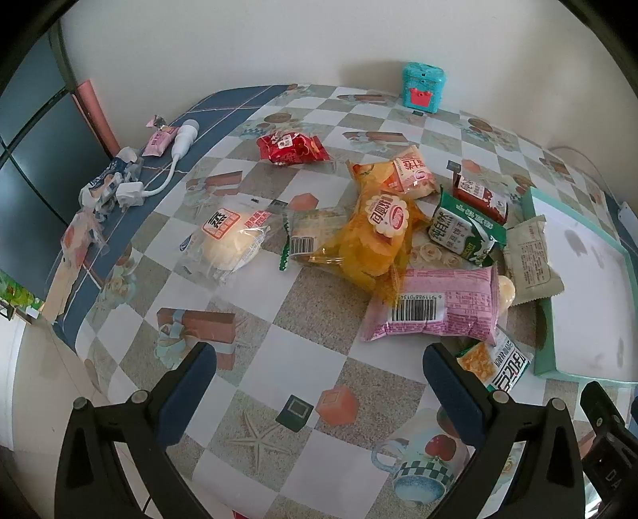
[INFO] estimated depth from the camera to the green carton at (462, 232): 7.4 in.
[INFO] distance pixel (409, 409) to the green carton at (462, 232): 6.1 in.
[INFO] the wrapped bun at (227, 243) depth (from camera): 7.5 in.
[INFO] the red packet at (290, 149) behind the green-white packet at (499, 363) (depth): 5.2 in.
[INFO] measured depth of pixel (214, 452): 5.6 in.
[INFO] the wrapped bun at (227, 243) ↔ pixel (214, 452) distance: 6.8 in.
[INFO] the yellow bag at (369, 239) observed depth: 6.3 in.
